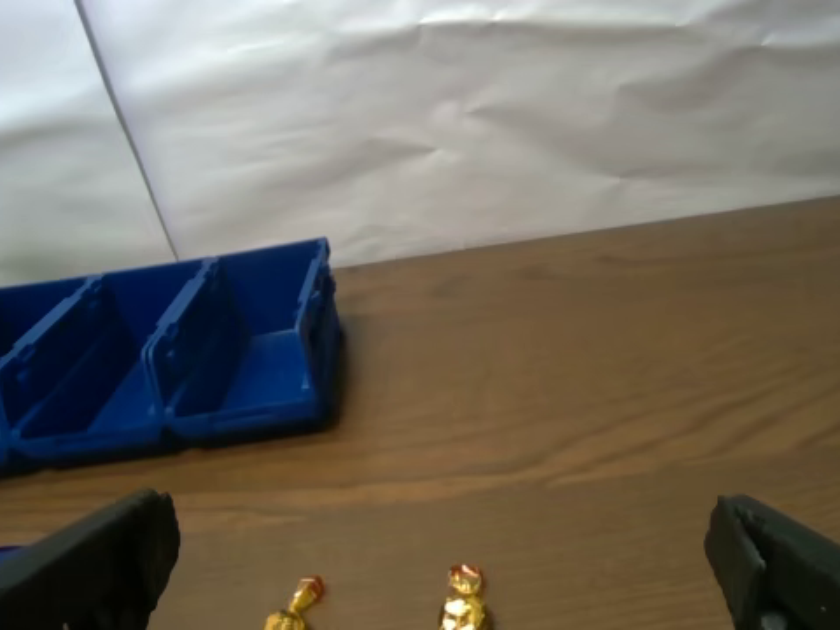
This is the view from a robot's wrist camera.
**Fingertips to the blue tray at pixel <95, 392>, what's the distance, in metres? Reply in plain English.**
The blue tray at pixel <95, 392> lies roughly 0.434 m from the fingertips.

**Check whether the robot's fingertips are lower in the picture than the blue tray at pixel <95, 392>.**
Yes.

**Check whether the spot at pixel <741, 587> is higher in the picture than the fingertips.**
No.

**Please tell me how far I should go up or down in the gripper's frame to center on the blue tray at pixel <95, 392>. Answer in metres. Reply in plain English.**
For the arm to point straight at the blue tray at pixel <95, 392>, its up/down shift in gripper coordinates is 0.183 m down.

